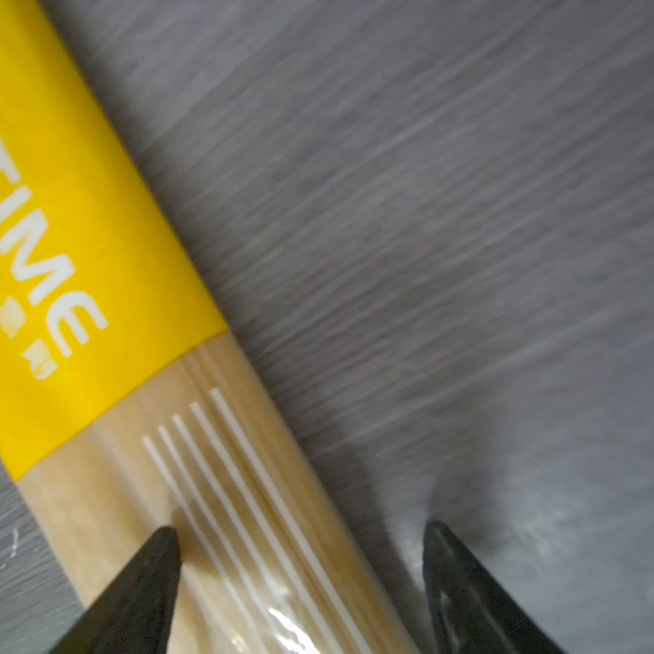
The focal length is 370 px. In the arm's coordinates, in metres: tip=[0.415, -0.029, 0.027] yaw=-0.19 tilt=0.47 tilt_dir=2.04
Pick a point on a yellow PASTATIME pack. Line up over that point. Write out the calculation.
Yellow PASTATIME pack: at (51, 278)
Where the gripper would land: (302, 540)
Error right in the picture ≈ -0.059 m
Error up in the picture ≈ 0.063 m
Picture right, in the arm's axes = (cos(yaw), sin(yaw)) = (cos(-0.19), sin(-0.19)) = (0.982, -0.189)
Picture up, in the arm's axes = (-sin(yaw), cos(yaw)) = (0.189, 0.982)
Move = error right · picture right + error up · picture up = -0.059 · (0.982, -0.189) + 0.063 · (0.189, 0.982) = (-0.046, 0.073) m
New position = tip + move = (0.415, -0.029) + (-0.046, 0.073) = (0.369, 0.044) m
Distance to move = √((-0.046)² + 0.073²) = 0.086 m
Lined up before moving (within 0.02 m)? 0.086 ≥ 0.02, so no
